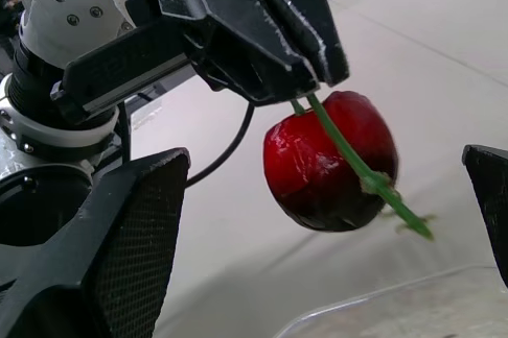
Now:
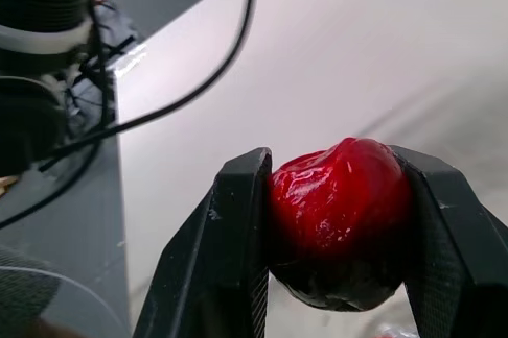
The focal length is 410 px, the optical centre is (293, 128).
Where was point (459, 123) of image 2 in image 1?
[445, 215]
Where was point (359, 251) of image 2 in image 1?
on the gripper
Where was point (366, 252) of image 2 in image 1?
on the gripper
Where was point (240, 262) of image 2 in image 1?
on the gripper
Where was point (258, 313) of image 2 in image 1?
on the gripper
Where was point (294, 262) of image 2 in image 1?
on the gripper
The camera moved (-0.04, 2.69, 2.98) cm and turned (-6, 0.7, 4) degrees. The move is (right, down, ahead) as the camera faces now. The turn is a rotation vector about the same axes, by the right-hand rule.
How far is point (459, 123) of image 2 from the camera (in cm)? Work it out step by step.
Same point in image 1: (445, 215)
Lens distortion: small
With the camera's turn undone = (445, 215) rotated by (6, -0.7, -4) degrees = (441, 160)
Disparity in y = 160 - 123 = 37 px
Pixels from centre = 160 - 128 = 32 px
Depth = (focal length · move down - pixels from centre · move ahead) / disparity = (410 · 2.69 - 32 · 2.98) / 37 = (1102.9 - 95.36) / 37 = 1007.54 / 37 = 27.2 cm
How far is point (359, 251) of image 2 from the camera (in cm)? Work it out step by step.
Same point in image 1: it moves with the camera, so can't triangulate
Depth ≈ 7.0 cm
